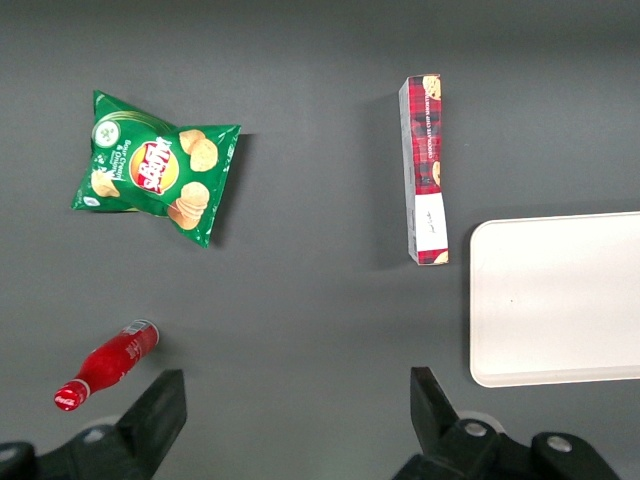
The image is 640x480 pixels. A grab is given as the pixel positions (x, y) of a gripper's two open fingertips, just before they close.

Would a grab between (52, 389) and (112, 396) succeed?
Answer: Yes

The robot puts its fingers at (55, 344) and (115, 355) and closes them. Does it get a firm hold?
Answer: No

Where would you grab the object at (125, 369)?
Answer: [[74, 365], [104, 396]]

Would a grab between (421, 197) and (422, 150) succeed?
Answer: No

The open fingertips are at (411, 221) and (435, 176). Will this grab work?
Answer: No

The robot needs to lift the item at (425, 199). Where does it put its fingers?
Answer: [[401, 175], [442, 172]]

